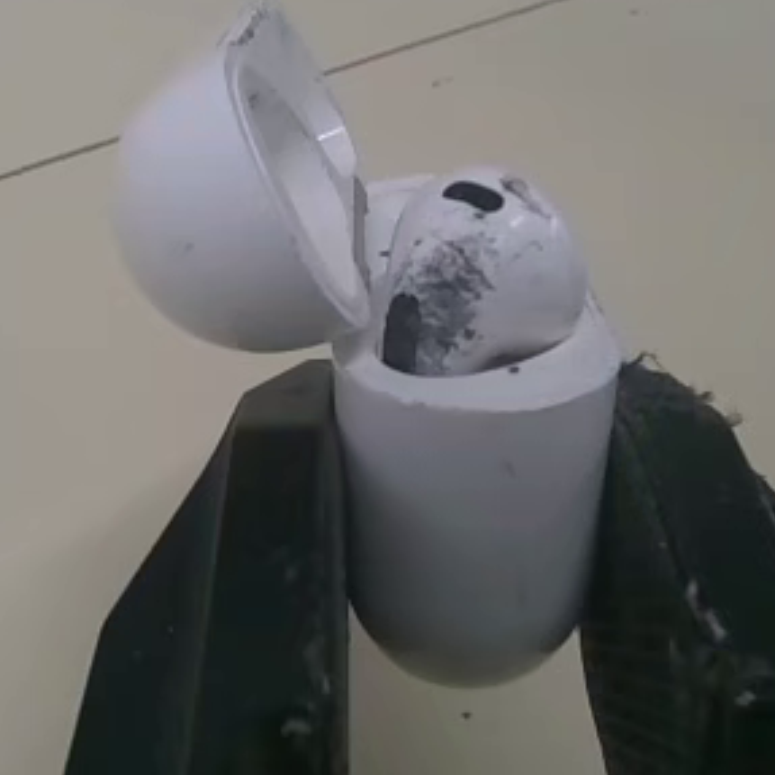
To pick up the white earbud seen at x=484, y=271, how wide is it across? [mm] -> 14 mm.
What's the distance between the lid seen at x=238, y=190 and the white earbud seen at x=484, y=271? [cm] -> 1.7 cm.
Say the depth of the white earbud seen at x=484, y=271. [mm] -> 70 mm.
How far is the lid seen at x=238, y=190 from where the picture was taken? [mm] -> 66 mm.
